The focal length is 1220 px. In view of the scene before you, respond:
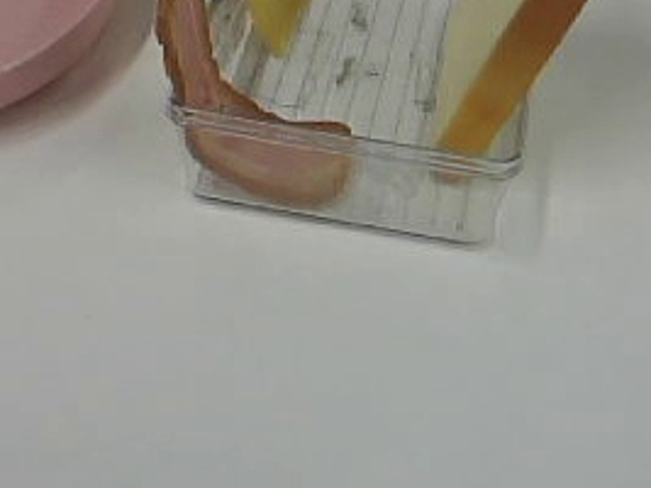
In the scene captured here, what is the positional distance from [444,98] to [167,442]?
0.610 ft

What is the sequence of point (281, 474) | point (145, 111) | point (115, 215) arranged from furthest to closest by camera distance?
point (145, 111) > point (115, 215) > point (281, 474)

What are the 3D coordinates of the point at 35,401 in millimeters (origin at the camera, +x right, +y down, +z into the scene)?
(-99, 54, 417)

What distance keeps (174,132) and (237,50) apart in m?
0.047

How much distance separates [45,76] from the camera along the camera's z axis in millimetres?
507

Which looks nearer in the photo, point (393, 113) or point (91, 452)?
point (91, 452)

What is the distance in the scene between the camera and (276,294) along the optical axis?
1.489ft

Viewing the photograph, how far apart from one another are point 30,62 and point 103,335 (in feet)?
0.404

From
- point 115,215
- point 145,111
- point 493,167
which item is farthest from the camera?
point 145,111

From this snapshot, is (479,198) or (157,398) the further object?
(479,198)

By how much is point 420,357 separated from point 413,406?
0.021 meters

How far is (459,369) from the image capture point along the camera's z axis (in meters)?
0.435

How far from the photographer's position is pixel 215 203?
48.3 cm

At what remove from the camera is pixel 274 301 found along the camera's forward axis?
0.452 metres

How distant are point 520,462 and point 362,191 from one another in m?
0.120

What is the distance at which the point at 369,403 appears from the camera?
42.3cm

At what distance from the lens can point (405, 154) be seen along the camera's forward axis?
1.458 feet

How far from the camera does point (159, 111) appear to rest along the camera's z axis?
518 millimetres

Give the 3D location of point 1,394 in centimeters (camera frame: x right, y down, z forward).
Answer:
(-11.1, 5.2, 41.9)

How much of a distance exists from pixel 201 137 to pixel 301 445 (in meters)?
0.123

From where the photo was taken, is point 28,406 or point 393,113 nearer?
point 28,406

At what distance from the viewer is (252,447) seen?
408mm

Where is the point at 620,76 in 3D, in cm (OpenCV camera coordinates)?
(13.2, -7.4, 54.7)
